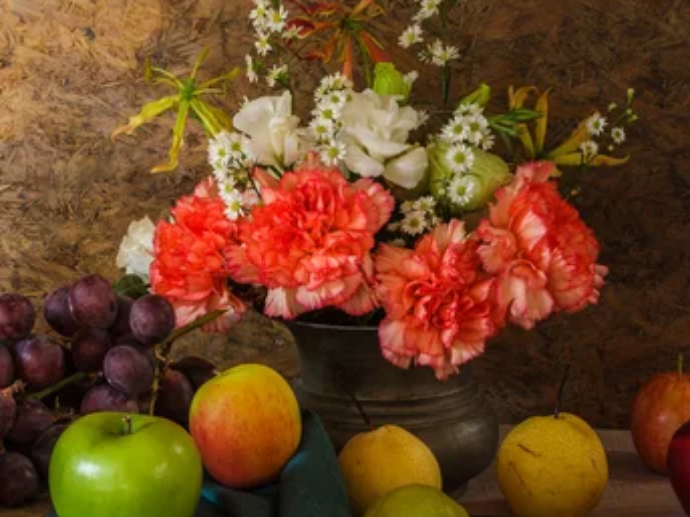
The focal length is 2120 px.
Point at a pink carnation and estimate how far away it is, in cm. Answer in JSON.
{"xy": [312, 242], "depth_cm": 113.7}
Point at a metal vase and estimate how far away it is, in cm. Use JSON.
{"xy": [393, 399], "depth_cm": 119.5}
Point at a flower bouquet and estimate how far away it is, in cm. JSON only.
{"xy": [375, 186], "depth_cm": 114.9}
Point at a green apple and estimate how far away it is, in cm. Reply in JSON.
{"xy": [125, 481], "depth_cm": 97.4}
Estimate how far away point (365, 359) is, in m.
1.191
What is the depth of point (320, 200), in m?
1.139
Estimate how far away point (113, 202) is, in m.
1.379
